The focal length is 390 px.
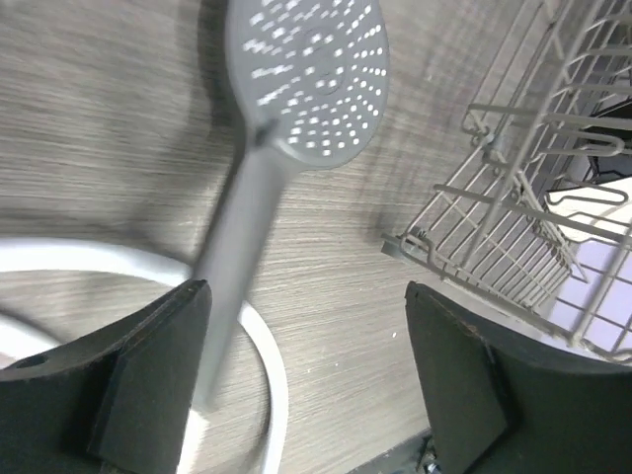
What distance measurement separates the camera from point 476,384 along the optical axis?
8.5cm

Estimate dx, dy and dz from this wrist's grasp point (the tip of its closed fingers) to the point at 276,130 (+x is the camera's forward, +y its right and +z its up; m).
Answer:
(0.049, -0.017, 0.074)

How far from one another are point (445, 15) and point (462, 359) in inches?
11.43

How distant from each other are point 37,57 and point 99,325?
13.4 cm

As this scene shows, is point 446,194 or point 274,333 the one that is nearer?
point 274,333

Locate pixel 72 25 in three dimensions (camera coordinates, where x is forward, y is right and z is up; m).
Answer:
(0.161, -0.103, 0.090)

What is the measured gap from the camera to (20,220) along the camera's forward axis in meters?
0.173

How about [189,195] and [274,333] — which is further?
[274,333]

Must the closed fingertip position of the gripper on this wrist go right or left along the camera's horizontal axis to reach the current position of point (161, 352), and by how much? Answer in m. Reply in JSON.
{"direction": "left", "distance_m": 0.037}

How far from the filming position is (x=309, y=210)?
10.92 inches

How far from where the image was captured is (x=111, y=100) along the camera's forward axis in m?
0.179

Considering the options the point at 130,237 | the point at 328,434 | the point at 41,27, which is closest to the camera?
the point at 41,27

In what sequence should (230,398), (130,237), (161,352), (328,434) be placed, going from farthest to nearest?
(328,434), (230,398), (130,237), (161,352)

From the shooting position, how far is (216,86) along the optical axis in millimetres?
207

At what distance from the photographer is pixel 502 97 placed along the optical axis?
379mm

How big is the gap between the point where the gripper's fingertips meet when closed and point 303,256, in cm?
14.0

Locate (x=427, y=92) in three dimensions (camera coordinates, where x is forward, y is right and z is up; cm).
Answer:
(31.0, 8.8, 11.8)

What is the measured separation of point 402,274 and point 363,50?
219mm

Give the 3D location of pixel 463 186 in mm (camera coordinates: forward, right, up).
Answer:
(392, 148, 54)

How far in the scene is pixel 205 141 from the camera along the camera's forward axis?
0.701ft

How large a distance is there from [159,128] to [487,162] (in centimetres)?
31.9

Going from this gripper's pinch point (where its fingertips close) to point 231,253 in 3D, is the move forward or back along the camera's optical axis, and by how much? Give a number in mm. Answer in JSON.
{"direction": "forward", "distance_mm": 39}

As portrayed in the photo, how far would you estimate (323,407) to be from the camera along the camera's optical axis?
1.230 feet

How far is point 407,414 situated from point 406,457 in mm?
97

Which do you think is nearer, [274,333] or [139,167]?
[139,167]

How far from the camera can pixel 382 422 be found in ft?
1.521

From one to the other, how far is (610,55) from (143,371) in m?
0.507
